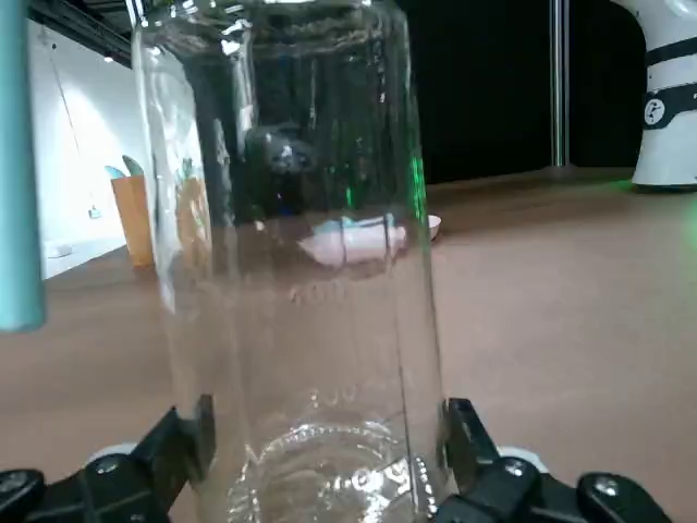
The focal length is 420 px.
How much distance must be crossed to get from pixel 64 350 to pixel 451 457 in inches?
12.87

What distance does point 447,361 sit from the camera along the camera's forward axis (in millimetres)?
235

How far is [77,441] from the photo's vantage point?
207mm

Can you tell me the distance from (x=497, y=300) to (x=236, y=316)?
24.9 centimetres

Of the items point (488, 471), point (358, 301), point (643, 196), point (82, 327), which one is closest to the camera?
point (488, 471)

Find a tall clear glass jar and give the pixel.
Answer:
(290,250)

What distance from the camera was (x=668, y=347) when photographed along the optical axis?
218mm

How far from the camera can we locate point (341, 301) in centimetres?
11.5

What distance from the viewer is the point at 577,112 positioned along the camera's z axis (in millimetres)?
1213

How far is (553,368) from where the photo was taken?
8.41 inches

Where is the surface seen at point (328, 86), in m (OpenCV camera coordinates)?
(-0.005, -0.044, 0.104)

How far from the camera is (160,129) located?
0.10 m

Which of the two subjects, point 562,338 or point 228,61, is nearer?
point 228,61

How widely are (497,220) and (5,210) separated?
587 millimetres

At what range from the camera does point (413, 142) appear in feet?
0.38

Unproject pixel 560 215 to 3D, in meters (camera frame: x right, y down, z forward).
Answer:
(0.290, -0.072, 0.581)

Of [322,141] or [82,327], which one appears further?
[82,327]

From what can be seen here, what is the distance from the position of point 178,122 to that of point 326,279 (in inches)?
2.07
